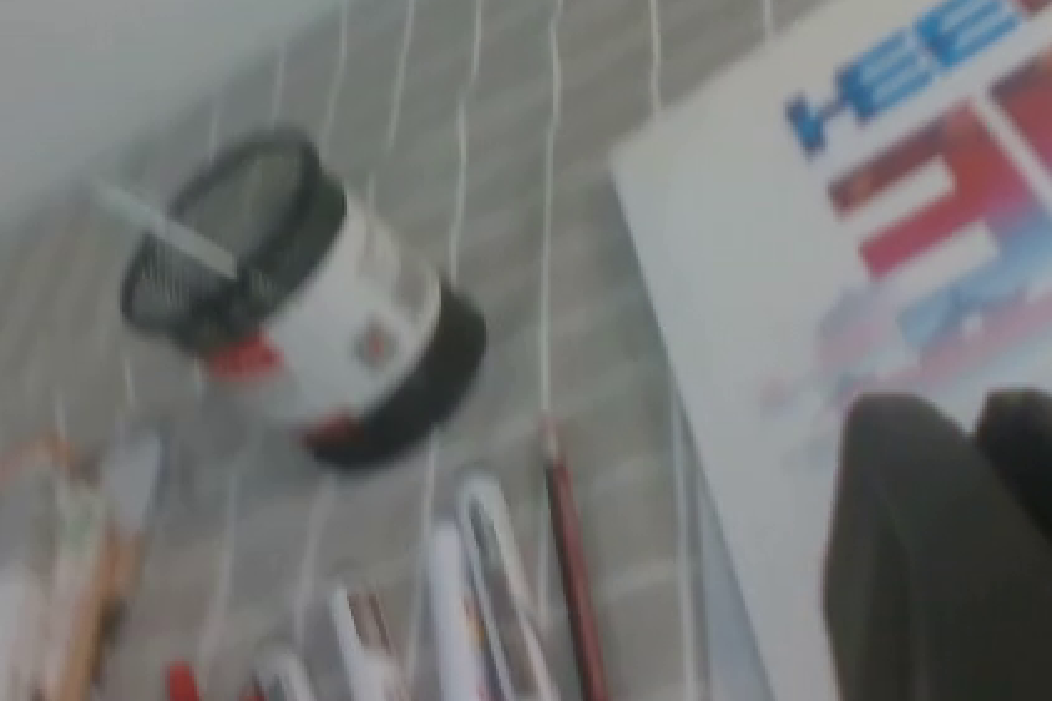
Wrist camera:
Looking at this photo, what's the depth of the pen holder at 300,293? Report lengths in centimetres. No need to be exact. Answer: roughly 49 cm
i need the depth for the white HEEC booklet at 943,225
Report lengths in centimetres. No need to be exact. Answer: roughly 39 cm
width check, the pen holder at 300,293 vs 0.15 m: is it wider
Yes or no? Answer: no
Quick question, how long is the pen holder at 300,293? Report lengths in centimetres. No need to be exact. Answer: roughly 12 cm
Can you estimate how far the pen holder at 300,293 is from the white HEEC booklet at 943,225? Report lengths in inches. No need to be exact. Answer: roughly 8 in
